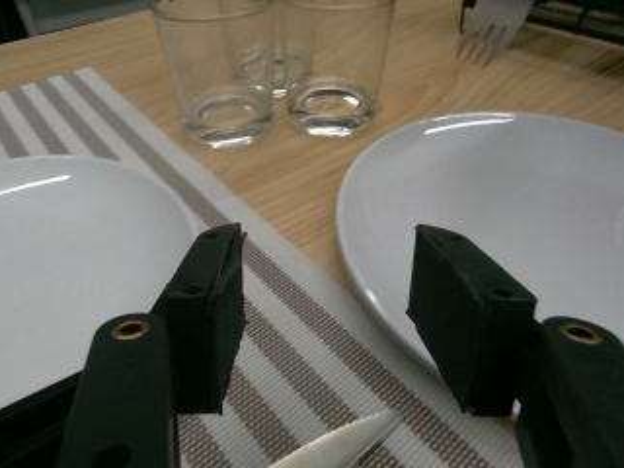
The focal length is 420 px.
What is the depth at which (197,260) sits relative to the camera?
8.0 centimetres

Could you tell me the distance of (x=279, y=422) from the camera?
0.508 feet

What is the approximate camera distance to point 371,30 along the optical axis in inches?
9.62

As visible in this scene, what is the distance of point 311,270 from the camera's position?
0.207m

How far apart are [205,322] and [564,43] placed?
0.469 m

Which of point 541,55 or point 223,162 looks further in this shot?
point 541,55

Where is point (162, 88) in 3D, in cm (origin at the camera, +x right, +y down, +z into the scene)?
(-12.4, -12.0, 34.3)

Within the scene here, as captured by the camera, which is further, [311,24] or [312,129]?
[312,129]

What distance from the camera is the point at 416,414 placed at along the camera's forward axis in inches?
6.26

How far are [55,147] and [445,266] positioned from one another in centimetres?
28.9

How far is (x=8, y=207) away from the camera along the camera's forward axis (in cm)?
22.4

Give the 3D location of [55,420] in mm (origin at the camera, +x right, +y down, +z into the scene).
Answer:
(-38, 28, 61)

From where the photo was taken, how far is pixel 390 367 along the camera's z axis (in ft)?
0.564

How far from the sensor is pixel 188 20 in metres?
0.220

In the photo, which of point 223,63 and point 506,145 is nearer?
point 223,63

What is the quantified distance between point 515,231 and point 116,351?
0.213 metres

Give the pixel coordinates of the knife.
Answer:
(342,443)

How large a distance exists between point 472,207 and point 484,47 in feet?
0.805
